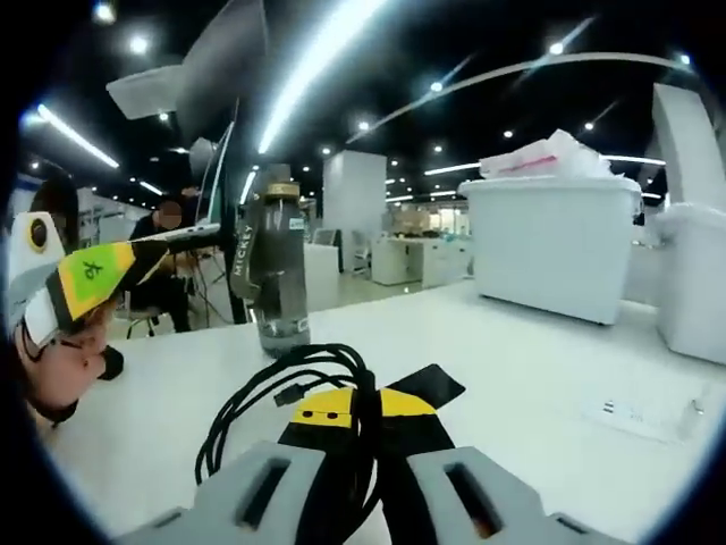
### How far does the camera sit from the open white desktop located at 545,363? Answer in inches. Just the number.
9.4

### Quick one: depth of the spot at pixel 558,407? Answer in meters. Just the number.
0.157

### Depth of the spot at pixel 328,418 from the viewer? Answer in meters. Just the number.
0.075

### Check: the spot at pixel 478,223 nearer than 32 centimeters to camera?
nope

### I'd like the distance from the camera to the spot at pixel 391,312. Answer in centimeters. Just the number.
47.1

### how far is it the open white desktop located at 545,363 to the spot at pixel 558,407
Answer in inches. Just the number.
3.6

